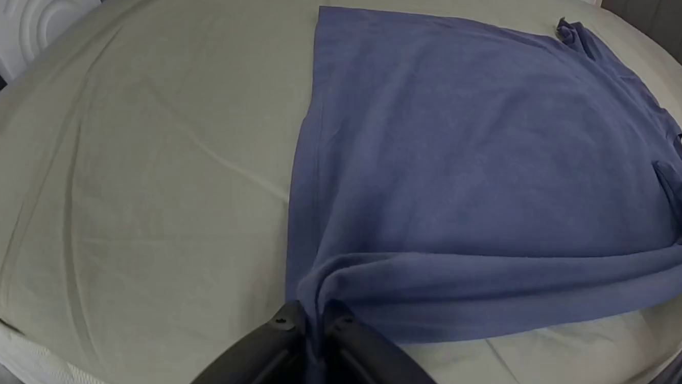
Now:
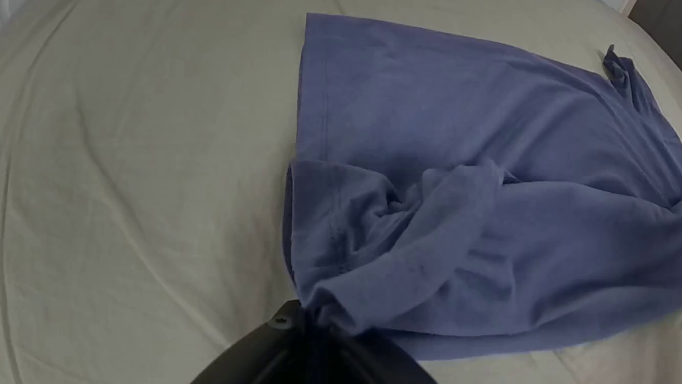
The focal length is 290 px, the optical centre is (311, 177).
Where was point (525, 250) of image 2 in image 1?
[483, 121]
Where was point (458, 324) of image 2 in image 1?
[439, 155]
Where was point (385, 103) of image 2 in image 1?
[374, 58]
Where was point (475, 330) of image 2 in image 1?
[454, 161]
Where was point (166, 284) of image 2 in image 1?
[229, 162]
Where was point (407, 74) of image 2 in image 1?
[388, 44]
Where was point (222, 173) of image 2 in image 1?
[268, 102]
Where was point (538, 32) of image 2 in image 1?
[497, 19]
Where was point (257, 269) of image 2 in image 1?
[296, 146]
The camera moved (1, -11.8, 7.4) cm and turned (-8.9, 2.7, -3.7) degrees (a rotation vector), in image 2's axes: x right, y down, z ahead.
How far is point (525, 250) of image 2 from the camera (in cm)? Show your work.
In image 1: (483, 121)
Lens distortion: too large to triangulate
Estimated depth ≈ 14.5 cm
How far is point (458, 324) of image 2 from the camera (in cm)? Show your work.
In image 1: (439, 155)
Lens distortion: too large to triangulate
Estimated depth ≈ 12.6 cm
